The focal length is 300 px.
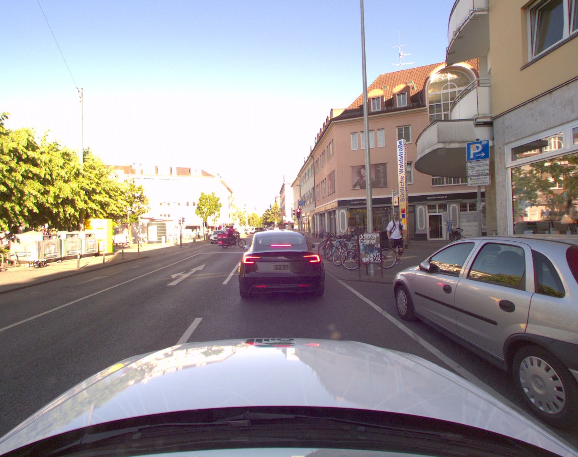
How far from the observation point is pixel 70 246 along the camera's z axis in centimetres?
1527

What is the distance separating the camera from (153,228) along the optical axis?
35497 millimetres

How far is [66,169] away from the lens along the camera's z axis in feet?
54.0

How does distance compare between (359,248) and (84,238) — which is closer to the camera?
(359,248)

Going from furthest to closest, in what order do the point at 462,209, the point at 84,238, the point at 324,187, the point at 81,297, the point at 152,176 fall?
the point at 152,176, the point at 324,187, the point at 462,209, the point at 84,238, the point at 81,297

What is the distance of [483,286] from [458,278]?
15.8 inches

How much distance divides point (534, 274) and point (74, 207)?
20703mm

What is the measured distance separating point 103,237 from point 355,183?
20622 mm

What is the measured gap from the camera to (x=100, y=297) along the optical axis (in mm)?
6689

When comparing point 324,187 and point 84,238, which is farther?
point 324,187

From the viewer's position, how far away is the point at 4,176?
40.7ft

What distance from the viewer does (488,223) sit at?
11.4m

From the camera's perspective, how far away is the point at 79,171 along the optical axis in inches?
660

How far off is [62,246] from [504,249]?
18427 millimetres

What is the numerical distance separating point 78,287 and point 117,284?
1.32 metres

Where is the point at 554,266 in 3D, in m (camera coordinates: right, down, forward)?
(2.07, 0.30, 2.51)

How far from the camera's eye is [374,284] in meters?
7.83

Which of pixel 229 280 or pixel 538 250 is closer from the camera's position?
pixel 538 250

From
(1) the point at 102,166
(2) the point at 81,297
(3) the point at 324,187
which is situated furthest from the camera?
(3) the point at 324,187

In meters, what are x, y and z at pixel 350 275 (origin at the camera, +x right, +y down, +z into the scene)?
(1.78, 1.38, 8.98)

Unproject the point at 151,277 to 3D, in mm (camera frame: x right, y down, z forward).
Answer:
(-4593, 1610, 9497)

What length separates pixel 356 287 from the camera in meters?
7.41

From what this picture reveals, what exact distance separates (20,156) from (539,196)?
67.1 feet
